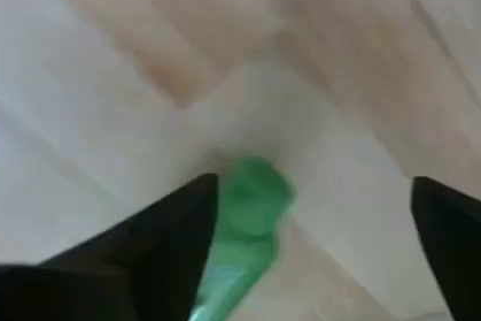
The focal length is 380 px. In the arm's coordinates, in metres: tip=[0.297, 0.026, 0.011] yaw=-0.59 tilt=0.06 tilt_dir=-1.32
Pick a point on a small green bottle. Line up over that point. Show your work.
Small green bottle: pixel (255, 192)
Where the gripper would land: (309, 152)
Gap right in the image ≈ -0.019 m
Gap up in the image ≈ -0.008 m
Image right, in the arm's axes = (cos(yaw), sin(yaw)) = (cos(-0.59), sin(-0.59)) = (0.831, -0.556)
Image up, in the arm's axes = (-sin(yaw), cos(yaw)) = (0.556, 0.831)
Move = gap right * image right + gap up * image up = -0.019 * (0.831, -0.556) + (-0.008) * (0.556, 0.831) = (-0.020, 0.004) m
Goal = tip + move = (0.297, 0.026) + (-0.020, 0.004) = (0.277, 0.030) m
Length of the move = sqrt((-0.020)^2 + 0.004^2) = 0.02040 m
Lined up to begin with (within 0.02 m)? 0.02040 >= 0.02, so no
